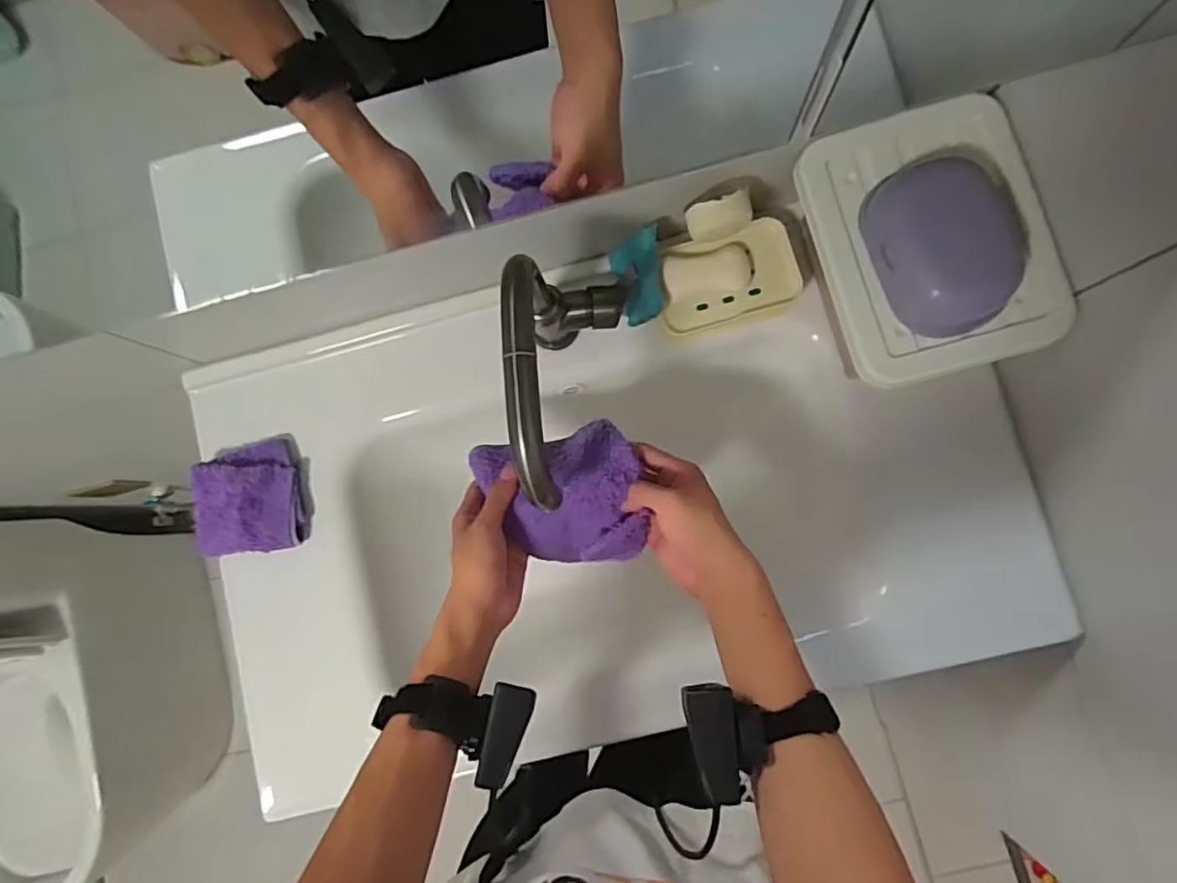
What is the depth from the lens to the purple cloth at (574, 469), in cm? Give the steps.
Opposite edges: (470, 470), (644, 470)
Actual size across the view ≈ 14.8 cm
Size in the image = 644 − 470 = 174 px
Focal length ≈ 630 px
Distance from the camera = focal length × actual size ÷ size in the image = 630 × 14.8 ÷ 174 = 53.6 cm
